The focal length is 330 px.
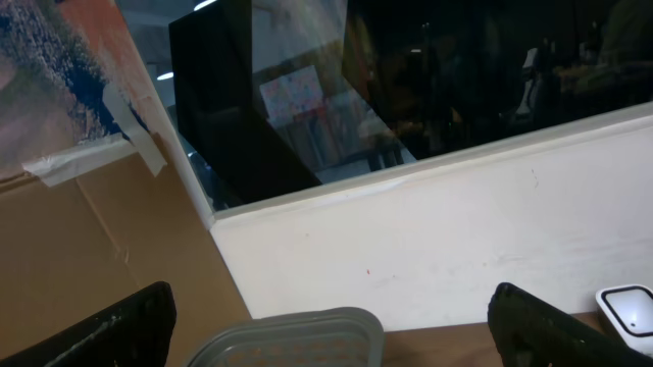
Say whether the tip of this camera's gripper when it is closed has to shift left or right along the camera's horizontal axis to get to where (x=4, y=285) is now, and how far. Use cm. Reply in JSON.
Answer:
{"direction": "left", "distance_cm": 41.2}

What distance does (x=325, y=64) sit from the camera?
64.4cm

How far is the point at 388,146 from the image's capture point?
2.200 feet

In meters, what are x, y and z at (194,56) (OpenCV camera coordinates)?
(-0.286, -0.269, 0.699)

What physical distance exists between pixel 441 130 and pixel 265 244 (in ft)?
1.51

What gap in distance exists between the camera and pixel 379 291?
75.0cm

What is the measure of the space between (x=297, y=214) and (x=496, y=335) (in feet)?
2.13

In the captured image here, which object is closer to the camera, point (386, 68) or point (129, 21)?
point (386, 68)

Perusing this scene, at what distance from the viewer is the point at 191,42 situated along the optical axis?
689 millimetres

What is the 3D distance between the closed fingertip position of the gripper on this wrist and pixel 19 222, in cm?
55.1

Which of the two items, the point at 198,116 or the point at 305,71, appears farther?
the point at 198,116

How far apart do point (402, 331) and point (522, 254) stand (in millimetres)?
316

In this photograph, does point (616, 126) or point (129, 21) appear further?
point (129, 21)

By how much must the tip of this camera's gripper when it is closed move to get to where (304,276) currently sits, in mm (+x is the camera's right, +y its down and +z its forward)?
(-57, 188, 688)

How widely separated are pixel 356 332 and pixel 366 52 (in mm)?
482

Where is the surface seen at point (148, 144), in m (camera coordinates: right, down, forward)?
(-0.373, -0.081, 0.682)

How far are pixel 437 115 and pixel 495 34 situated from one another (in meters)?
0.17

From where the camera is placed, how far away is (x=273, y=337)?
19.32 inches

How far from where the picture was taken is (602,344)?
6.1 centimetres

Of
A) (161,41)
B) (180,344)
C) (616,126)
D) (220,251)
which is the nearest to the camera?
(616,126)

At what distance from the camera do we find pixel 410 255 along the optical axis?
2.299 ft

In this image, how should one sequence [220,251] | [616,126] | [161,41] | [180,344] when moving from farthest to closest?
1. [220,251]
2. [161,41]
3. [180,344]
4. [616,126]

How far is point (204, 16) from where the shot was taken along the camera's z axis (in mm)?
666

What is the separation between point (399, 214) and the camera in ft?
2.21

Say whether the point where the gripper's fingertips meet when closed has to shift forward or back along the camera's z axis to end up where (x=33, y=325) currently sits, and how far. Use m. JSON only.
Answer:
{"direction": "forward", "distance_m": 0.339}

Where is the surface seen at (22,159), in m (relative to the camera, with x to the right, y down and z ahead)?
(-0.441, -0.034, 0.472)

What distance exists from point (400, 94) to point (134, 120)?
53.3cm
